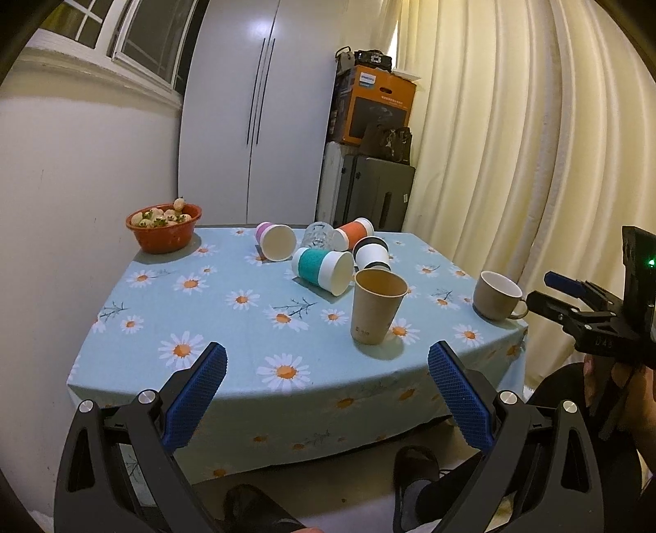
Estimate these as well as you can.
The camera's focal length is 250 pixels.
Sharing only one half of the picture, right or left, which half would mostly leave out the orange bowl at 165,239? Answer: right
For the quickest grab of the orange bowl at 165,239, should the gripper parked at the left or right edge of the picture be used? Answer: left
